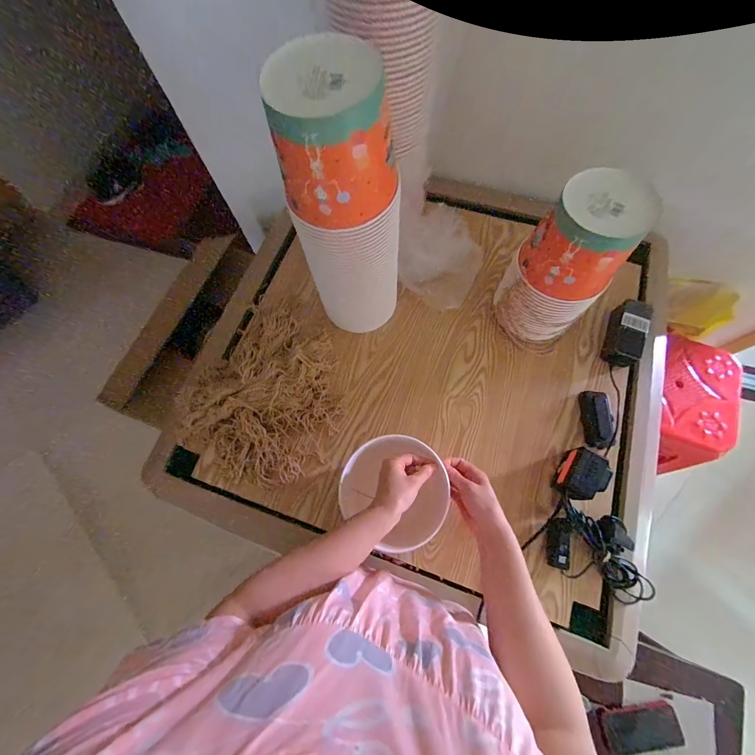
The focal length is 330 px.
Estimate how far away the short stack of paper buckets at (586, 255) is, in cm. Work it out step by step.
Edge pixels: (633, 174), (511, 336)
True span: about 35.8 cm
Span in pixels = sqrt((633 - 511)^2 + (336 - 174)^2) = 203 px
Depth = focal length * true span / span in pixels = 330 * 35.8 / 203 = 58.2 cm
